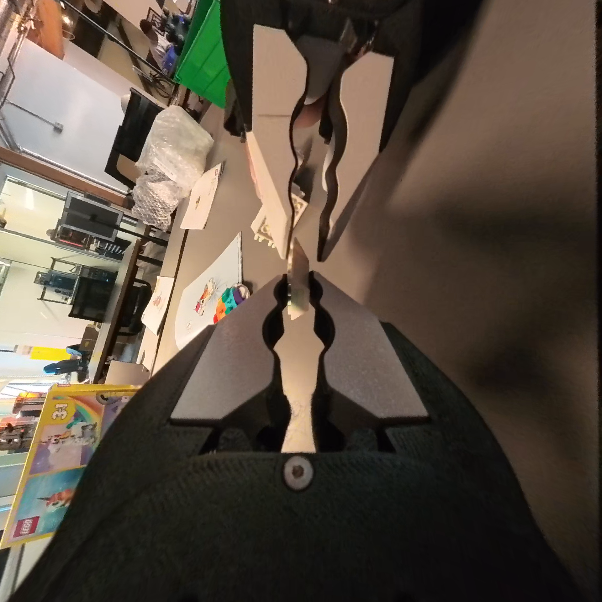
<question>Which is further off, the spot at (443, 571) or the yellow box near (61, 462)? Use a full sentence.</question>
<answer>Of the spot at (443, 571) and the yellow box near (61, 462), the one sitting further away is the yellow box near (61, 462).</answer>
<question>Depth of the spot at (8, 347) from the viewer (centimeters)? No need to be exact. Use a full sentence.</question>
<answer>The spot at (8, 347) is at a depth of 470cm.</answer>
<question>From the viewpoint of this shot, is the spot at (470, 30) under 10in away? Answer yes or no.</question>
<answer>Yes.</answer>
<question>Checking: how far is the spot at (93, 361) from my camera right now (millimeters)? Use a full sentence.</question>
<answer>The depth of the spot at (93, 361) is 2276mm.</answer>
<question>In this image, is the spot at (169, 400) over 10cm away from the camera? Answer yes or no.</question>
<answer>No.</answer>
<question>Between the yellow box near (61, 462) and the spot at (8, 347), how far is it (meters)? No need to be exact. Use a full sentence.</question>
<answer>The Euclidean distance from the spot at (8, 347) to the yellow box near (61, 462) measures 6.74m.</answer>
